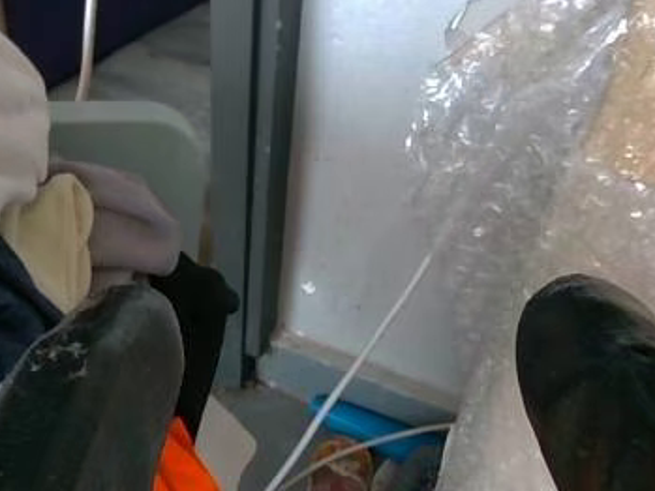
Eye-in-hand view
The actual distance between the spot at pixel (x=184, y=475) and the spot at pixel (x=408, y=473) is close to 67.7 cm.
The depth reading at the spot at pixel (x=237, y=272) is 89.9 cm.
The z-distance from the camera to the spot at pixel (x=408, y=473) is 88.4 cm.
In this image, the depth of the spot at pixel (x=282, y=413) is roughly 96.2 cm.
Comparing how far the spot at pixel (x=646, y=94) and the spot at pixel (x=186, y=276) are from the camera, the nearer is the spot at pixel (x=646, y=94).
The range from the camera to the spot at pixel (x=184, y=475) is 25.0 cm.
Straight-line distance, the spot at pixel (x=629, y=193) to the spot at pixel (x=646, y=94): 2.2 cm.
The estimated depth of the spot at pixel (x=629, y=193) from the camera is 17.6 cm.
